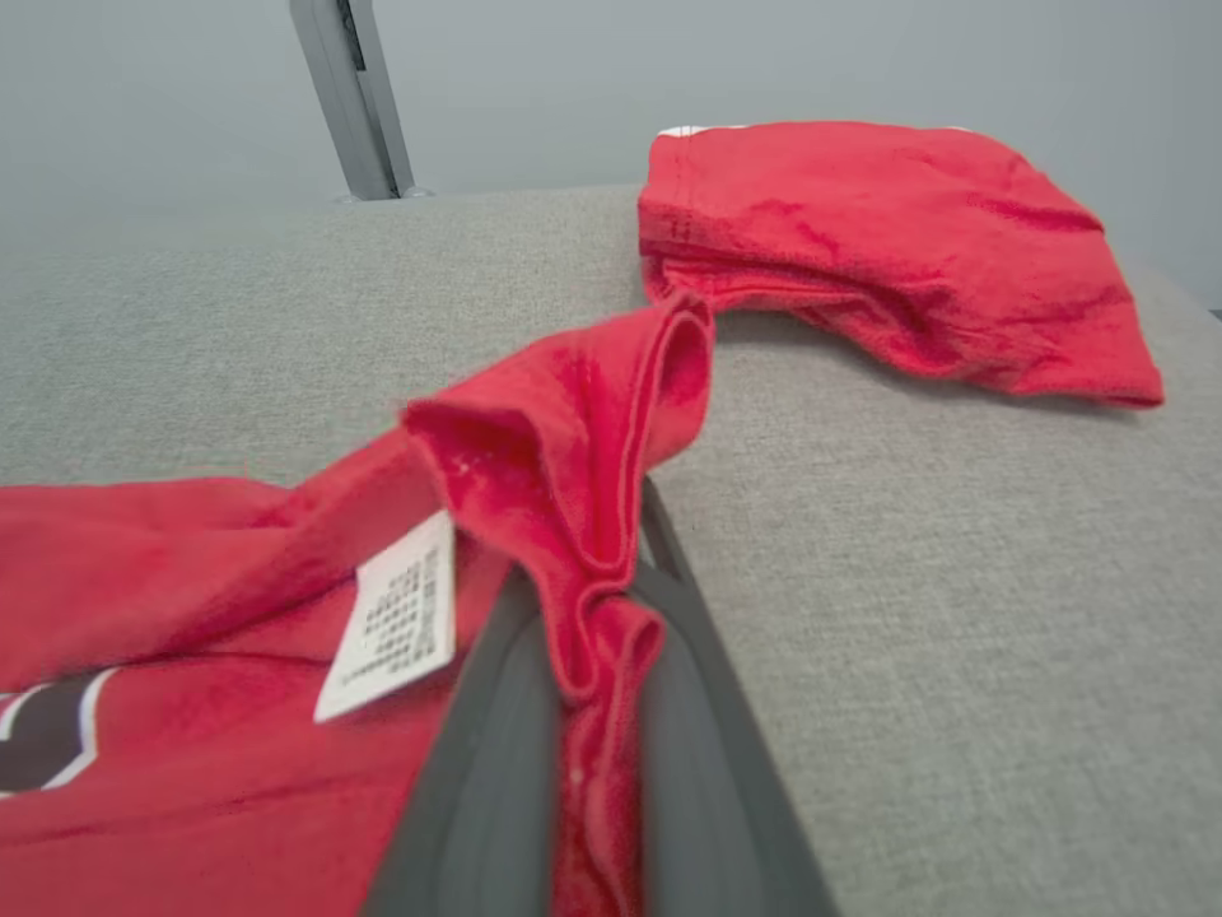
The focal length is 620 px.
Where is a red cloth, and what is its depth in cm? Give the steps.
Location: (880, 227)
Opposite edges: (642, 194), (1126, 289)
Apparent size = √((1126 − 642)² + (289 − 194)²) = 493 px
Physical size ≈ 16.1 cm
Distance from the camera = focal length × physical size ÷ apparent size = 620 × 16.1 ÷ 493 = 20.2 cm
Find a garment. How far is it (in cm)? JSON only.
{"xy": [211, 806], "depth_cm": 10.8}
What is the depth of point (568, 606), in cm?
7.6
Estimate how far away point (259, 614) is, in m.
0.13
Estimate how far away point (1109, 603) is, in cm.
14.9
